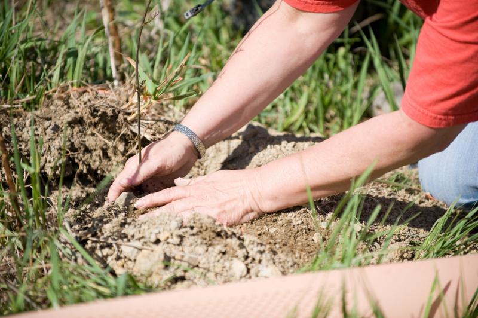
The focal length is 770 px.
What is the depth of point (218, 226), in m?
0.987
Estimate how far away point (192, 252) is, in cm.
96.0
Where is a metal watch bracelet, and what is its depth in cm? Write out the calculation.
Position in the image: (192, 138)
Edges: (178, 124), (204, 152)
Apparent size = √((204 - 178)² + (152 - 124)²) = 38 px
Real size ≈ 5.6 cm
Distance = focal length · real size / apparent size = 770 · 5.6 / 38 = 113.5 cm
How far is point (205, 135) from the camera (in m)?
1.114
